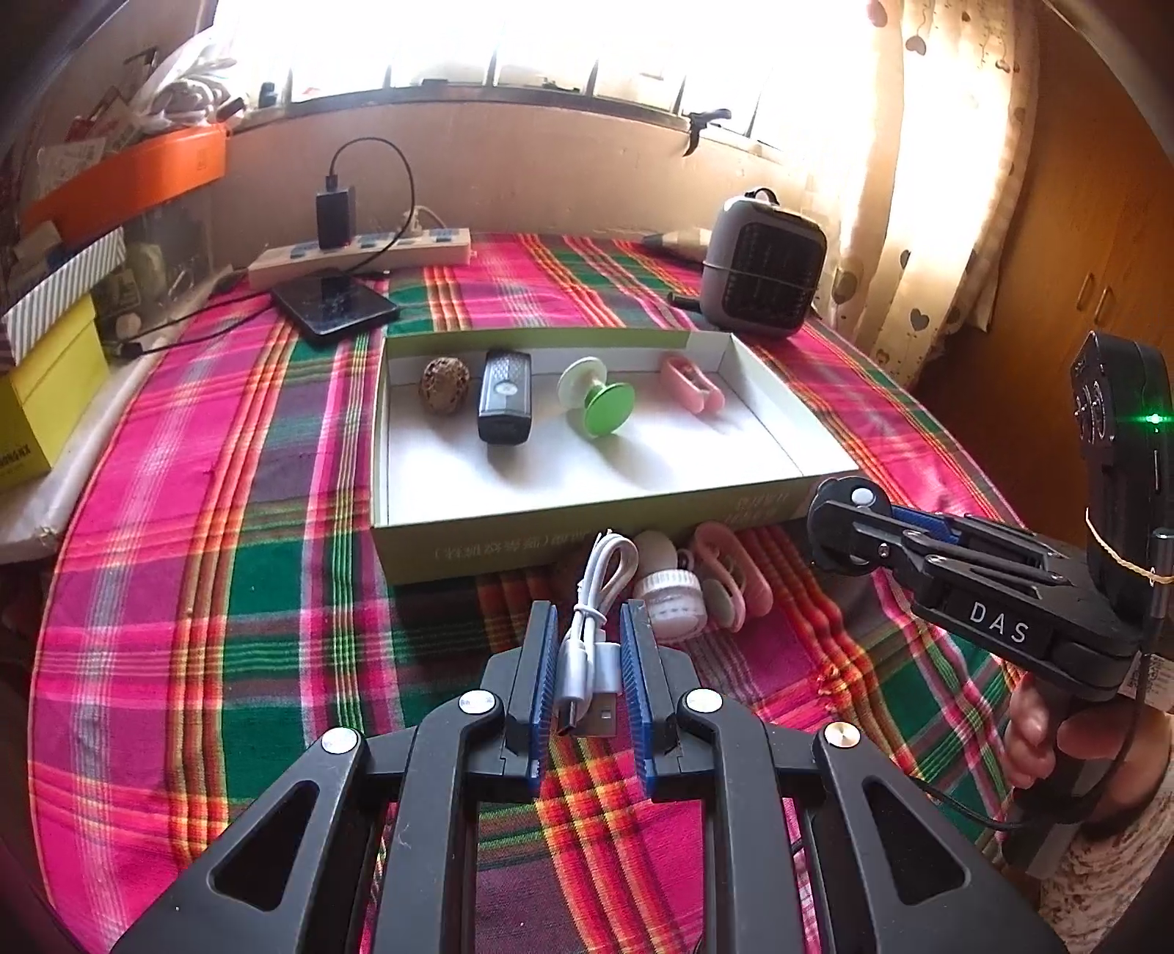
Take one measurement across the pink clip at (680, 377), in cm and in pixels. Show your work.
Actual size ~ 5.0 cm
Endpoints: (662, 358), (714, 411)
Size in pixels = sqrt((714 - 662)**2 + (411 - 358)**2) = 74 px
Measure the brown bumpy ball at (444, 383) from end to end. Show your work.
Actual size ~ 3.1 cm
Endpoints: (435, 413), (453, 358)
Size in pixels = sqrt((453 - 435)**2 + (413 - 358)**2) = 58 px
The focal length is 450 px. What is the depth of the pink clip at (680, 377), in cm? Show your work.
Depth = focal length * actual size / size in pixels = 450 * 5.0 / 74 = 30.4 cm
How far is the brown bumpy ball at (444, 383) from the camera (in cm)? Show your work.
Depth = focal length * actual size / size in pixels = 450 * 3.1 / 58 = 24.1 cm
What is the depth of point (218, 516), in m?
0.170
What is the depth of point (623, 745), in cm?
14.1
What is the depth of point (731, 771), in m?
0.059
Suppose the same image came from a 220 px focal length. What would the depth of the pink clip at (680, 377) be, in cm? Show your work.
Depth = focal length * actual size / size in pixels = 220 * 5.0 / 74 = 14.9 cm
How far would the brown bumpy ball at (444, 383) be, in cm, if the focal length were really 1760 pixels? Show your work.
Depth = focal length * actual size / size in pixels = 1760 * 3.1 / 58 = 94.1 cm
